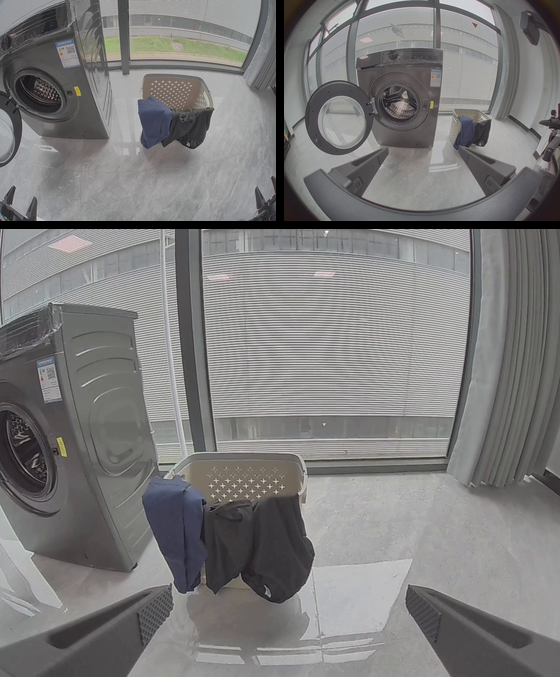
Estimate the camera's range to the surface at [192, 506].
It's about 55.4 cm away.
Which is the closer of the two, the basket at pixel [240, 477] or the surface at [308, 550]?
The surface at [308, 550] is the nearer one.
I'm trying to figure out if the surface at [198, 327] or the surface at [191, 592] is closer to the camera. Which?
That would be the surface at [191, 592].
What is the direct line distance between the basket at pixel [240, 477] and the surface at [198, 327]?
About 75.3 cm, straight-line.
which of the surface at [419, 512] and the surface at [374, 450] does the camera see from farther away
That's the surface at [374, 450].
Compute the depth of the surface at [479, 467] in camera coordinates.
Looks like 111.6 cm.
